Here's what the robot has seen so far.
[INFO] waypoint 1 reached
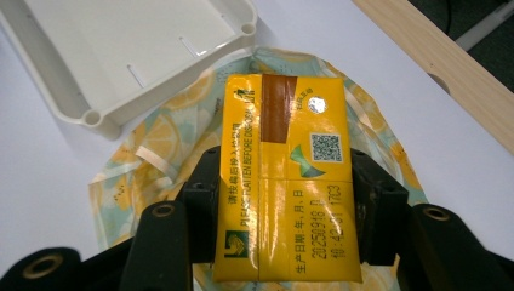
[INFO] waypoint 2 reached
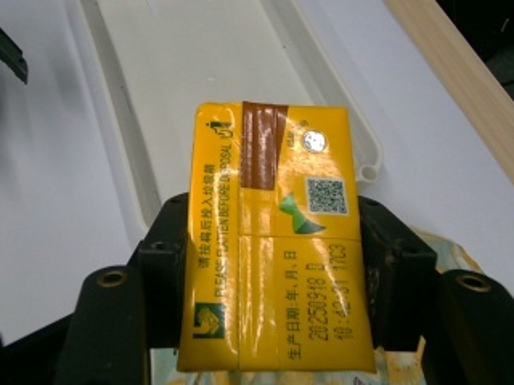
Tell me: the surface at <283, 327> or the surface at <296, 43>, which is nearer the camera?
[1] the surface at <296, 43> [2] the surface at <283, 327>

2

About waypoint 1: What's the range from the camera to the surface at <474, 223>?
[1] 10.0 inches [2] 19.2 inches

1

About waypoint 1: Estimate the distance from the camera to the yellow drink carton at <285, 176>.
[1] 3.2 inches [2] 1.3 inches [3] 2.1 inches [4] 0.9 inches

1

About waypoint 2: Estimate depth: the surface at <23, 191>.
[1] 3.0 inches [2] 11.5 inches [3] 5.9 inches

2

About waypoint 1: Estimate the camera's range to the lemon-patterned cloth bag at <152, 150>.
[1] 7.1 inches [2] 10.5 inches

1

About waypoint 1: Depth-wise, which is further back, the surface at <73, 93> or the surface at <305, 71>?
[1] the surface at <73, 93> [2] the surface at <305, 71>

1

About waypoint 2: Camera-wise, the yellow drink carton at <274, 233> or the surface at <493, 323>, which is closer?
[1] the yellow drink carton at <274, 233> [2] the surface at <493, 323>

2

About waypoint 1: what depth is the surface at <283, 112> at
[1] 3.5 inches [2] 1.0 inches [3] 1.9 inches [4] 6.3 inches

1

